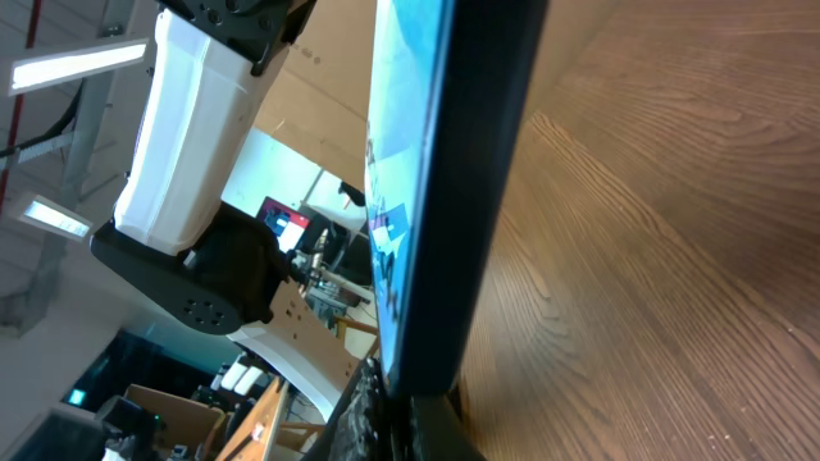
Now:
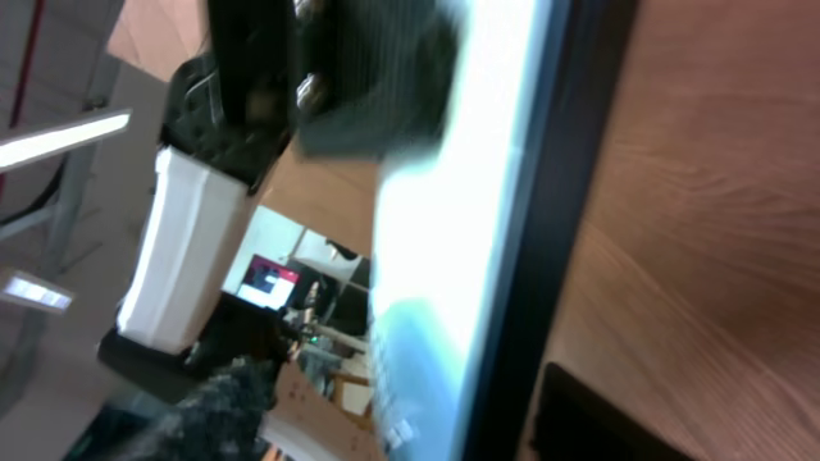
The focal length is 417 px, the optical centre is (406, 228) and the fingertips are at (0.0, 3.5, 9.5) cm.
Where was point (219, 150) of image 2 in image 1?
[223, 11]
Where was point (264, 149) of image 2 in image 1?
[270, 13]
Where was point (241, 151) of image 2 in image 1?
[245, 14]
